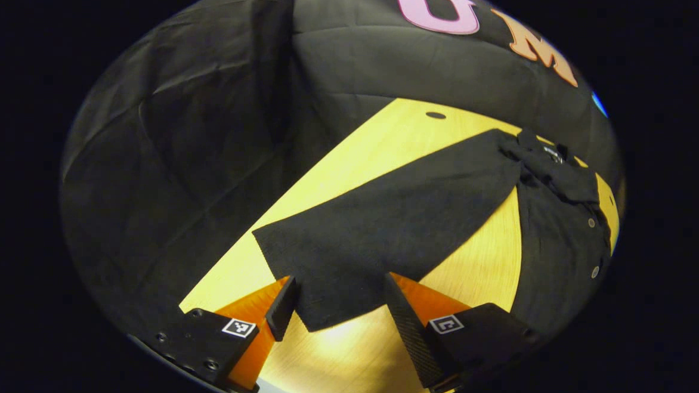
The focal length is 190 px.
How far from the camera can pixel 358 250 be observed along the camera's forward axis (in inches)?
5.84

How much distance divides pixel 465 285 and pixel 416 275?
0.04 meters

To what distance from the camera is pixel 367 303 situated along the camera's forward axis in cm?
11.4

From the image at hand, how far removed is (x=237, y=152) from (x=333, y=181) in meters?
0.37

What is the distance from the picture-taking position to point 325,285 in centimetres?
12.6

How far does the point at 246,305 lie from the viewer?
78 millimetres

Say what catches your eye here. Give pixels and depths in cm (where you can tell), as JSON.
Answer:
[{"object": "yellow wooden table", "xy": [364, 158], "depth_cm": 24.6}, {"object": "black button-up garment", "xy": [560, 230]}]

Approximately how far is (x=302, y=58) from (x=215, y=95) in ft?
1.26

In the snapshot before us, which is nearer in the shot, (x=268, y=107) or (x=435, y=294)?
(x=435, y=294)

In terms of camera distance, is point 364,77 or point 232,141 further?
point 364,77

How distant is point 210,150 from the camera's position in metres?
0.36

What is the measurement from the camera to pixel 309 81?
567mm

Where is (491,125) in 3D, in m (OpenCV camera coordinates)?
(0.371, -0.206, 0.352)

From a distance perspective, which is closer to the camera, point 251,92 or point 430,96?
point 251,92

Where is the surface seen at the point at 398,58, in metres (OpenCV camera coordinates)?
(0.161, -0.491, 0.426)

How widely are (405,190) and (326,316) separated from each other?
0.15 metres

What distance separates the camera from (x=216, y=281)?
123mm

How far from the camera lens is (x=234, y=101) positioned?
0.37 m
